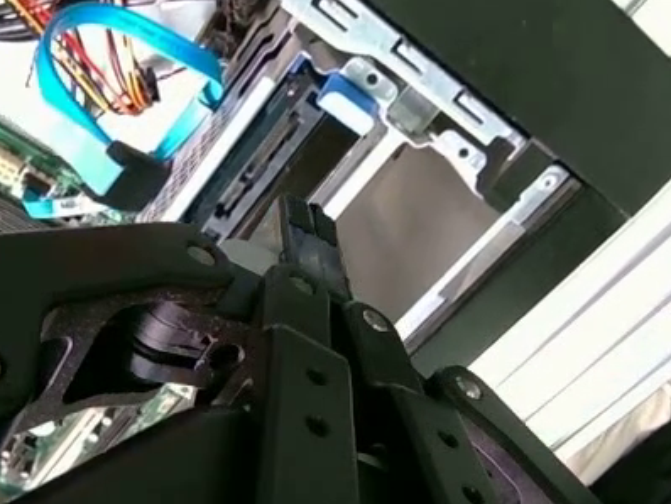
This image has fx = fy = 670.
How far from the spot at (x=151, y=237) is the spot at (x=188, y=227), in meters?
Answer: 0.010 meters
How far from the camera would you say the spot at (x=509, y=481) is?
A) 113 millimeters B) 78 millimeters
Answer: A
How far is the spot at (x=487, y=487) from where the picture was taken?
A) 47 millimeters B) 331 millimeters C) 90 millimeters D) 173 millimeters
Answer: C
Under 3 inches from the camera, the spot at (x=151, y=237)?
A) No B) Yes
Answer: A
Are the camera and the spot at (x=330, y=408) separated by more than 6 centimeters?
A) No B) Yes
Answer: B
